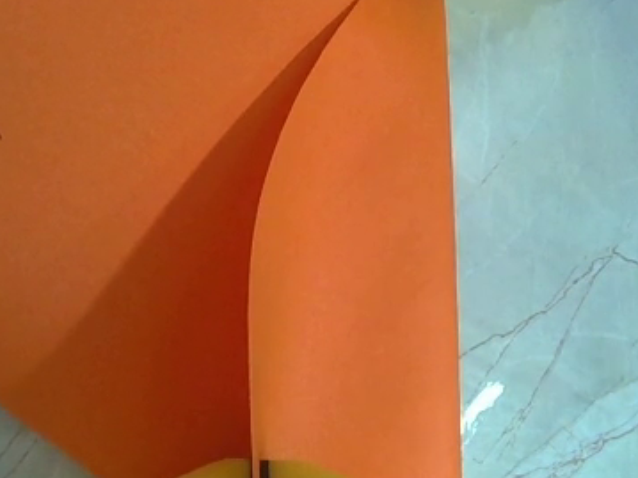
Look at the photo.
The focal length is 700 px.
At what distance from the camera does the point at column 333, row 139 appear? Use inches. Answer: 3.8
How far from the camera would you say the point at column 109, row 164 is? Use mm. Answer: 79
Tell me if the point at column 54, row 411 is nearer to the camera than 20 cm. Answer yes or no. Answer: Yes.
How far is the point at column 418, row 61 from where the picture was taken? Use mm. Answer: 106
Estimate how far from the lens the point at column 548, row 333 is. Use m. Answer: 0.131
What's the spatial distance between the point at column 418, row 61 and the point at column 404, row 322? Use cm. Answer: 3.9
